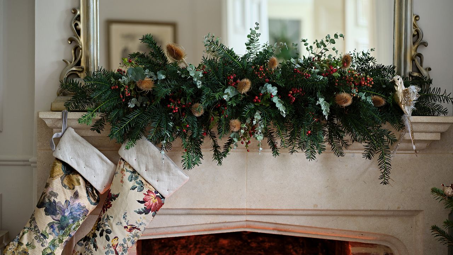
1. How far apart, point to point, are the grey hanging loop @ 62,129 and the stocking with bird print @ 132,199? Give it in m. Just the number.
0.32
2. From where this photo was taken, how far away is the stocking cuff @ 154,167? Give it in m. Just the number.
1.26
3. Can you estimate how far the stocking cuff @ 154,167 is from point 107,94? Give it in m. Just the number.
0.26
4. Estimate the camera's range to the grey hanging loop. Give it in m. Just the number.
1.29
5. How far does point 23,213 lie from the point of view of this shot? Give it in m. Just the number.
1.45
6. How far does point 107,94 lie from the point of view of this shot? Give it in m. Just the number.
1.22
